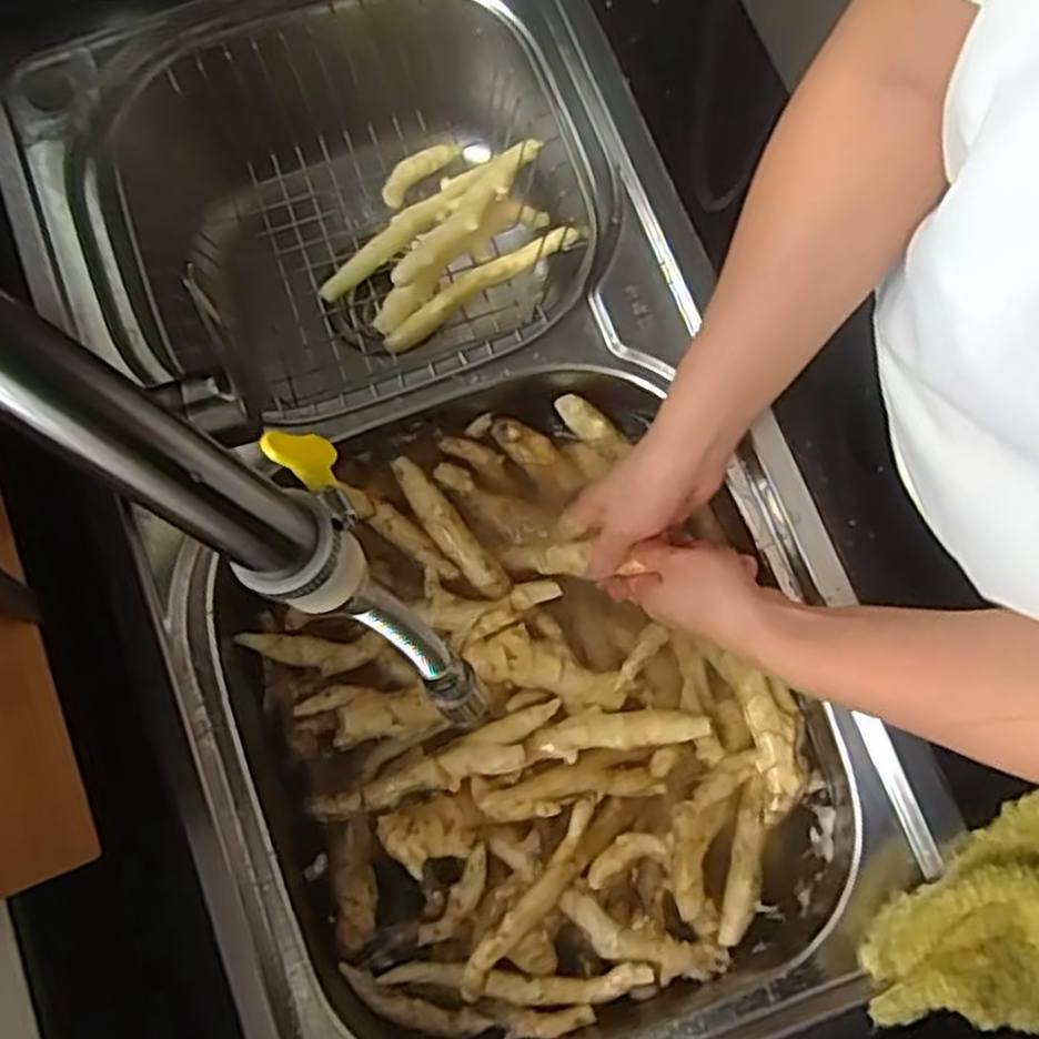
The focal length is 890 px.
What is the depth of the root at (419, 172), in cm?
68.9
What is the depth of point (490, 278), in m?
0.65
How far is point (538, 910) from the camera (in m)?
0.52
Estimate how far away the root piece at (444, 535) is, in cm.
58.0
